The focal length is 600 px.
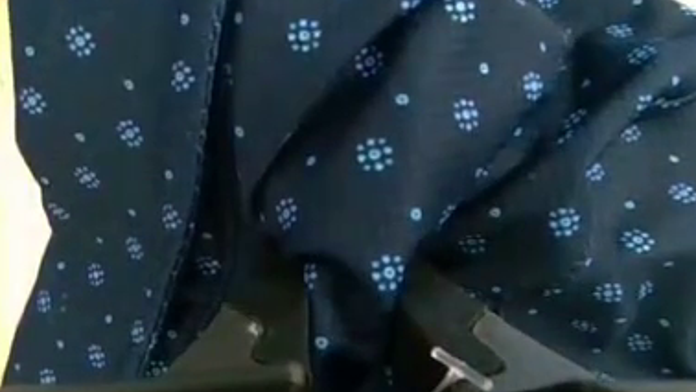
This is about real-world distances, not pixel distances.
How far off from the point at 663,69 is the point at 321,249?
75 millimetres

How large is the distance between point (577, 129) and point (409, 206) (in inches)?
1.49

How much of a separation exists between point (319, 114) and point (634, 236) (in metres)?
0.066

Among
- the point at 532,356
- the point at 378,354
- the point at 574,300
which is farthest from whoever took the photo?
the point at 574,300

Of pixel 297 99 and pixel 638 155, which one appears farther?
pixel 638 155

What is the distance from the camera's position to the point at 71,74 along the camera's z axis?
11.8 centimetres

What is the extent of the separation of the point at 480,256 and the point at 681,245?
1.66 inches

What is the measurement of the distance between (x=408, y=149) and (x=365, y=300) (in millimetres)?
25

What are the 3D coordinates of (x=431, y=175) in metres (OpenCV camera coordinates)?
(0.013, -0.003, 0.098)

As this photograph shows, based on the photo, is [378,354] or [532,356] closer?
[532,356]

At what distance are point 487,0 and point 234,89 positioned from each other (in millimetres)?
47

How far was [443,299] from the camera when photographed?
0.082 m

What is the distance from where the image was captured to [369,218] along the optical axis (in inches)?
3.79

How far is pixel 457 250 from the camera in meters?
0.113

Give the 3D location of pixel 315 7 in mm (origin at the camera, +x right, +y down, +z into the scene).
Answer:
(-6, -32, 100)

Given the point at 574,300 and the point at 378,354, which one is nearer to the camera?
the point at 378,354

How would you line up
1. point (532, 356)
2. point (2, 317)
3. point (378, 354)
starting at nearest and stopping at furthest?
point (532, 356)
point (378, 354)
point (2, 317)

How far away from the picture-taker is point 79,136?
0.120 m

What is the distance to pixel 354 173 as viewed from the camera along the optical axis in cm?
9.9

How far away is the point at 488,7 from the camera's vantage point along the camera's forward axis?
4.02 inches

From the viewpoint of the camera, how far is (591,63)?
115mm

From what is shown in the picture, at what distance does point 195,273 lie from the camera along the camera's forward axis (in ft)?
0.378

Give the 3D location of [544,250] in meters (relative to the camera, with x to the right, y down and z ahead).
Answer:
(0.034, 0.010, 0.109)
